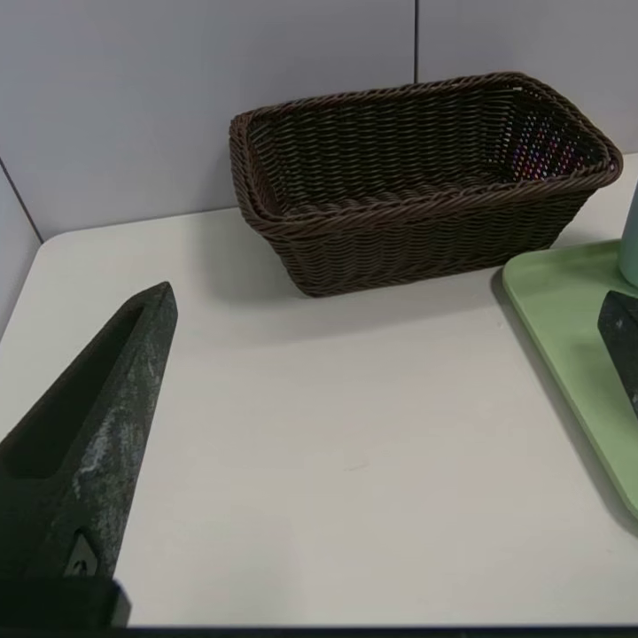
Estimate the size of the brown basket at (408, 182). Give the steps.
Actual size ≈ 29.3 cm
Edges: (241, 209), (617, 149)
Apparent size = √((617 - 241)² + (209 - 149)²) = 381 px
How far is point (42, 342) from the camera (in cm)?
47.8
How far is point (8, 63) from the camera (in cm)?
48.0
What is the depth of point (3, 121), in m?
0.513
